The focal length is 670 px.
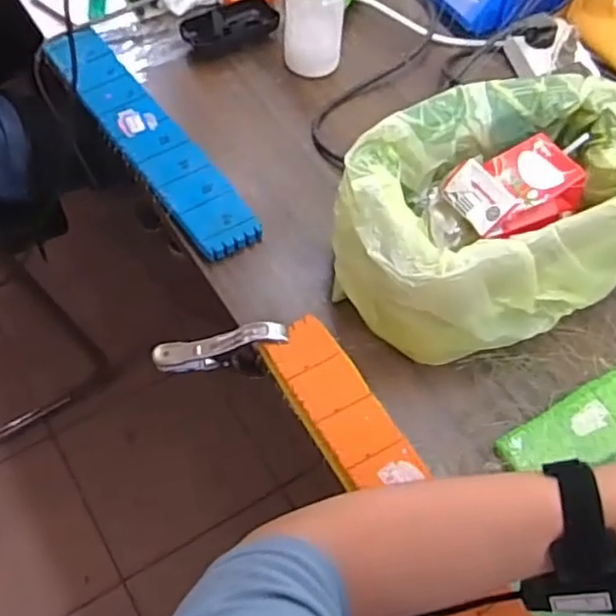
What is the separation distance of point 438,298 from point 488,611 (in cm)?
21.9

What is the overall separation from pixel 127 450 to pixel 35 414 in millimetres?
172

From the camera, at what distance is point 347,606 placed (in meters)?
0.360

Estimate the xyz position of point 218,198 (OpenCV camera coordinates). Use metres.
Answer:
(-0.084, -0.103, 0.643)

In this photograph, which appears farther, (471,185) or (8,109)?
(8,109)

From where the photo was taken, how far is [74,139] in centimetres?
87.5

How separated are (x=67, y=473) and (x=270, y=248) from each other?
29.63 inches

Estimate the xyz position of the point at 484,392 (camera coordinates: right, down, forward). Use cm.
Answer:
(14.7, 7.1, 55.3)

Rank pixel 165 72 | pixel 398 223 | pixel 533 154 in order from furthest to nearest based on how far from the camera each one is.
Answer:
1. pixel 165 72
2. pixel 533 154
3. pixel 398 223

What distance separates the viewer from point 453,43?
0.794 metres

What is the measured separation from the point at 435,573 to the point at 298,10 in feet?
1.900

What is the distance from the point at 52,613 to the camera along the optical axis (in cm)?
104.8

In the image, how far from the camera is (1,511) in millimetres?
1152

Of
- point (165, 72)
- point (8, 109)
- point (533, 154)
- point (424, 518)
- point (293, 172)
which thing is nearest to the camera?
point (424, 518)

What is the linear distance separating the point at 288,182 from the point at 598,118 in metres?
0.290

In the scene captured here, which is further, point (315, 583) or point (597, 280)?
point (597, 280)

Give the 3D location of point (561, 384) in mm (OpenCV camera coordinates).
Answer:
(213, 64, 554)

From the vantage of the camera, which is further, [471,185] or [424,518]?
[471,185]

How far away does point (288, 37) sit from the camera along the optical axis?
74.1 cm

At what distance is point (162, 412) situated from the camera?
48.06 inches

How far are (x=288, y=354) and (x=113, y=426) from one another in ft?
2.481

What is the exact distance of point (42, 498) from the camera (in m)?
1.160

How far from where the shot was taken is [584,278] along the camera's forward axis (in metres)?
0.554
